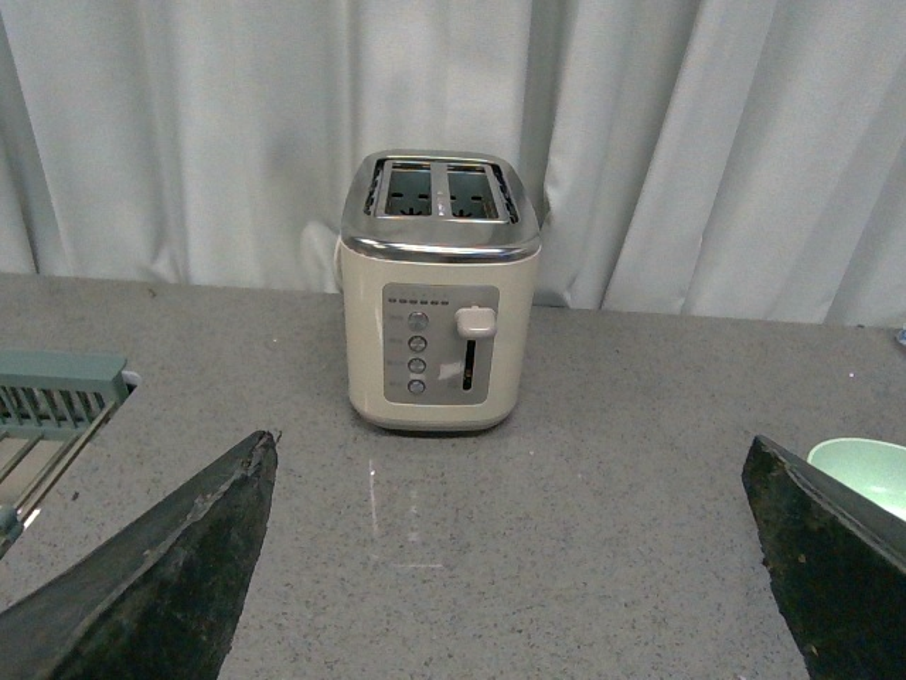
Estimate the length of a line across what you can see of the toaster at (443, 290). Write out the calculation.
Real size: about 14.2 cm
Opposite edges: (343, 290), (532, 290)
Size in the image = 532 - 343 = 189 px
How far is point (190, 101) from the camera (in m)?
0.592
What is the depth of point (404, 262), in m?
0.392
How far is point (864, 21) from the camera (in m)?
0.524
